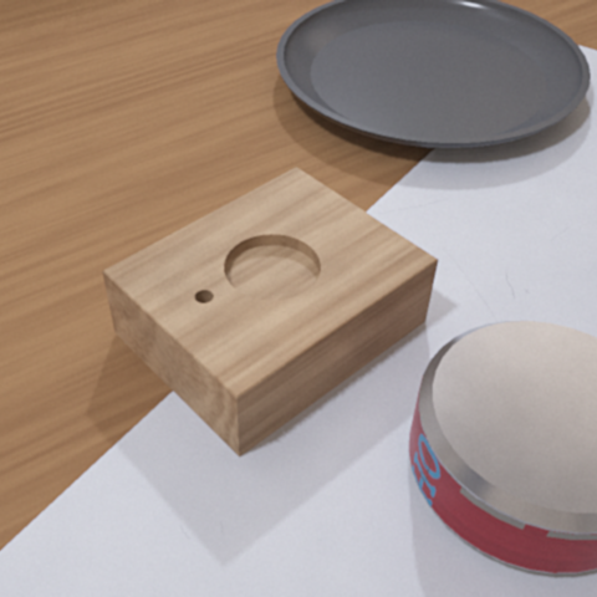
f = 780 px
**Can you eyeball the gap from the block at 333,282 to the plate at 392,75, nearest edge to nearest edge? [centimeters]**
6.9 cm

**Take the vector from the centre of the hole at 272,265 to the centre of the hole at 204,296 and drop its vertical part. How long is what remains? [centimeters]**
3.1 cm

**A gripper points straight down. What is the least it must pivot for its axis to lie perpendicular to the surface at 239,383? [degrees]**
1 degree

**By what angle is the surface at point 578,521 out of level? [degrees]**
45 degrees

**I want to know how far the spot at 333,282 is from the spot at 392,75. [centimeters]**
21.8 cm

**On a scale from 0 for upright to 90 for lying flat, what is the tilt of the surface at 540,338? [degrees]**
90 degrees

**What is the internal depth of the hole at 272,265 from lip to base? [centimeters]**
0.6 cm

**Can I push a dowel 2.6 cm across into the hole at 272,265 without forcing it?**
yes

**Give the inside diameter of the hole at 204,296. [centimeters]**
0.7 cm

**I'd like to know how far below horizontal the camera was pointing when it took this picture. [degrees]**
45 degrees

